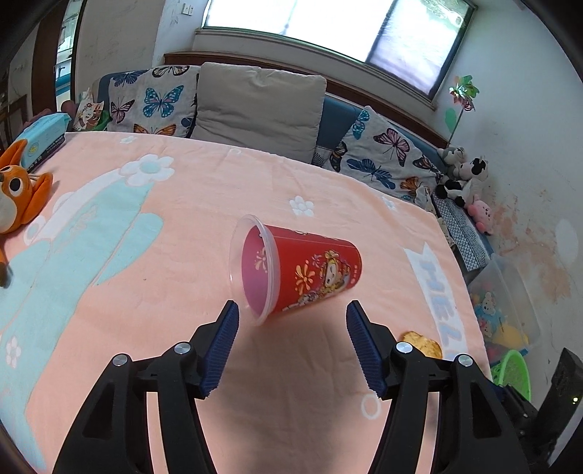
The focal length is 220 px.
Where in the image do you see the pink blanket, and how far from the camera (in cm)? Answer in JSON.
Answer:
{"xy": [219, 190], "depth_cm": 30.2}

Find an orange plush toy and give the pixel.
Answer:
[18,193]

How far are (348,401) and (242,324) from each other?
12.6cm

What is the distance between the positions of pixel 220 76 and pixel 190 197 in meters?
0.85

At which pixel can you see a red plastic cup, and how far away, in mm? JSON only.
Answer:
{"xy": [299, 272], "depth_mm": 166}

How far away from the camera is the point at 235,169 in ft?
1.13

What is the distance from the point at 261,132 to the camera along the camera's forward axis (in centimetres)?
88.4

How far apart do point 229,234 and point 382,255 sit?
0.715ft

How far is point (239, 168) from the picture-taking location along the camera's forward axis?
1.142ft

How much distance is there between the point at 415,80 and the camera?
1.29m

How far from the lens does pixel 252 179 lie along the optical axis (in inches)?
13.33

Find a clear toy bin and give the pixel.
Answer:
[507, 314]

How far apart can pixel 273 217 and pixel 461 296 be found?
36.4 cm

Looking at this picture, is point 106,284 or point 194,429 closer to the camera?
point 194,429

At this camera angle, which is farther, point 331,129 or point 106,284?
point 331,129

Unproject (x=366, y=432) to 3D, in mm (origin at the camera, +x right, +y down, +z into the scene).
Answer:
(72, 175, 151)

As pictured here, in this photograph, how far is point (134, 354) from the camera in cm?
14.2

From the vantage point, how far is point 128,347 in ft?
0.47

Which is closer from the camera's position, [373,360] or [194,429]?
[194,429]

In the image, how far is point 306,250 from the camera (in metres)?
0.18

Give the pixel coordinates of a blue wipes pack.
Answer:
(44, 140)

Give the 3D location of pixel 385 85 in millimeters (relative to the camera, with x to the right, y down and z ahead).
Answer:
(754, -1293, 1316)
